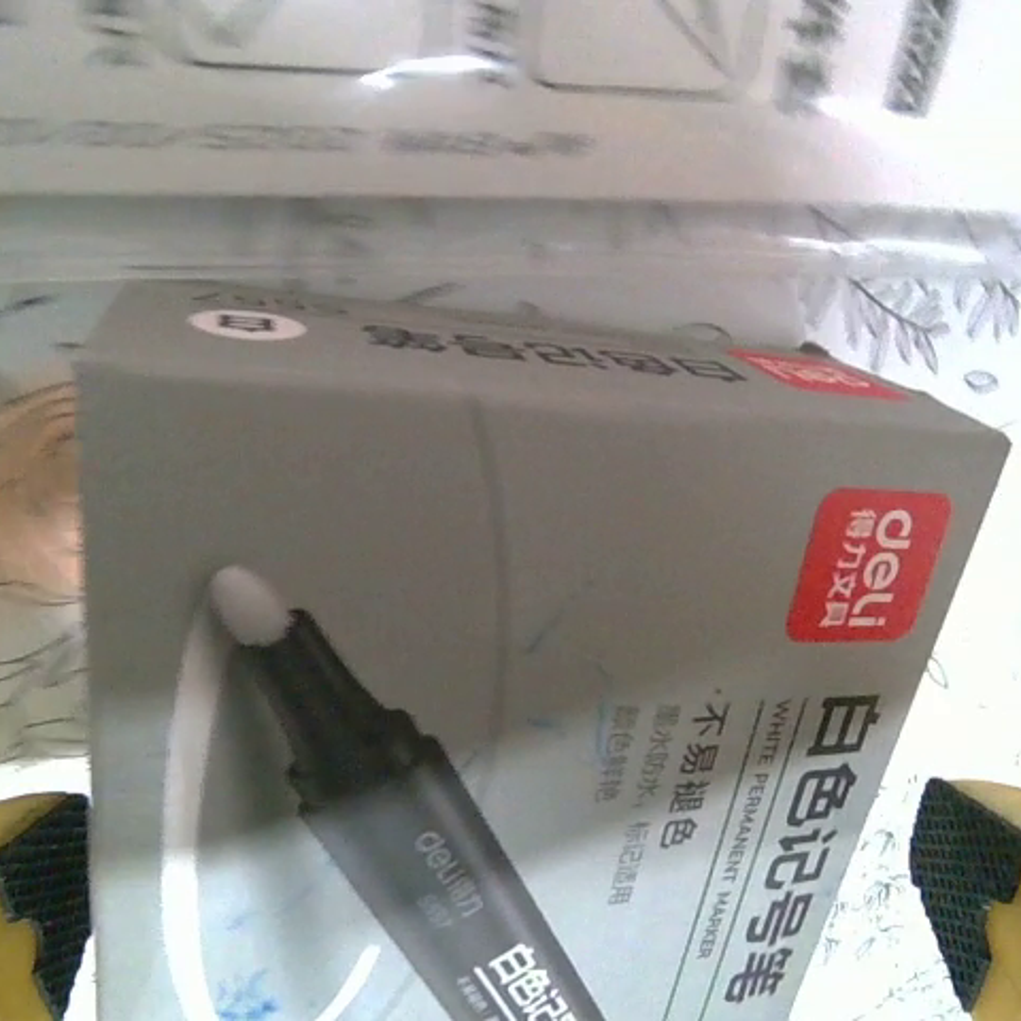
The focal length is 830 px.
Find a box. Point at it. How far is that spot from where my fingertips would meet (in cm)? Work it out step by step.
Where the fingertips would meet: at (508, 826), depth ≈ 9.3 cm
Box: at (534, 617), depth ≈ 7.0 cm
Forward = object depth - fingertip depth = 7.0 - 9.3 = -2.3 cm
Right of the fingertips ≈ 0.2 cm
Down from the fingertips ≈ -2.7 cm
Total distance = √(forward² + right² + down²) = √((-2.3)² + 0.2² + (-2.7)²) = 3.6 cm
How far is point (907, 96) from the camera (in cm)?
9.8
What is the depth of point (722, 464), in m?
0.068
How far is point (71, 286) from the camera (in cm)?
8.2
